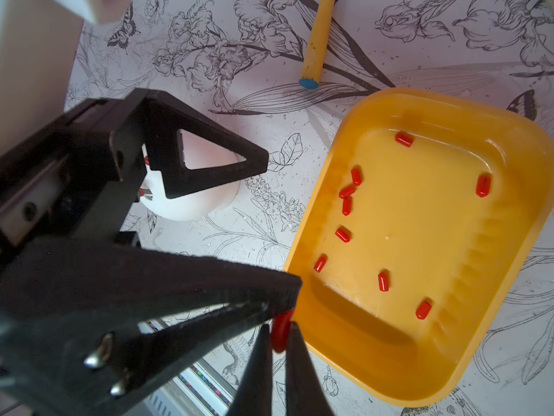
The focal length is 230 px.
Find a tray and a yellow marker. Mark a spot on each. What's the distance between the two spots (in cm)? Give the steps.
Tray: at (448, 240), depth ≈ 24.2 cm
Yellow marker: at (315, 55), depth ≈ 27.7 cm
Offset in the image plane ≈ 23.9 cm
Depth offset = 27.7 − 24.2 = 3.5 cm
Straight-line distance = √(offset in the image plane² + depth offset²) = √(23.9² + 3.5²) = 24.2 cm
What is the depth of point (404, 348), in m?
0.251
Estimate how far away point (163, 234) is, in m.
0.398
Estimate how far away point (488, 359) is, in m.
0.230
